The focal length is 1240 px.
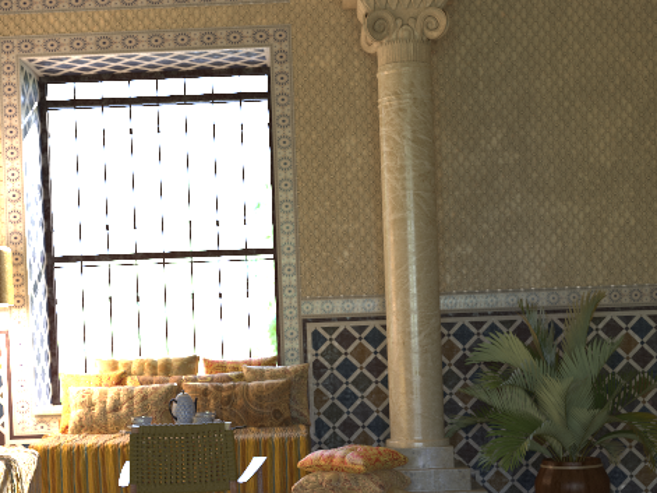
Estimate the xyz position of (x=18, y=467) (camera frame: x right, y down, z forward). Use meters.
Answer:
(-2.81, 1.99, 11.00)

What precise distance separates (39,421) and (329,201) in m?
4.08

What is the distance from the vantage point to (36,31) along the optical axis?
553 inches

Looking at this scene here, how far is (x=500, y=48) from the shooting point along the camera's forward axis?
14042 mm

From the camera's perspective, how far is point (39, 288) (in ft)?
47.1

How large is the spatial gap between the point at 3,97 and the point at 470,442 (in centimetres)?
649

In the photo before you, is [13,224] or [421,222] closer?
[421,222]

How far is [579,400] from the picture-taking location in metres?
12.0

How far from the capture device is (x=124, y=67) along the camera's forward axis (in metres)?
14.7

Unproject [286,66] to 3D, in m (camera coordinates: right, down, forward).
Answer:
(-0.47, -1.98, 14.02)

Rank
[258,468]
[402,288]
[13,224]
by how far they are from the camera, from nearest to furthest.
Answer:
[258,468]
[402,288]
[13,224]

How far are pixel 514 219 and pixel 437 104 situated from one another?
1.54 m

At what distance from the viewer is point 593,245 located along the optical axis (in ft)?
45.5

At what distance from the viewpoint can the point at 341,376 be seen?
13.8 meters

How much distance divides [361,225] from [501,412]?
2.62 meters

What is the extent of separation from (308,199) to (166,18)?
2.55 meters

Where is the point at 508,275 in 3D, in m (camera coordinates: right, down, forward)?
(2.00, 0.33, 13.84)

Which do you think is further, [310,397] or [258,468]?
[310,397]

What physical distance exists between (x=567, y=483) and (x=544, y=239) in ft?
9.85

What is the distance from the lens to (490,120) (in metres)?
14.0

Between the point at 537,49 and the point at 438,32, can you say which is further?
the point at 537,49

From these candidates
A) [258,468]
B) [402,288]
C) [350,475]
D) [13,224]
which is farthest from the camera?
[13,224]

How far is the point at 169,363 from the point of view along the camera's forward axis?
13529mm
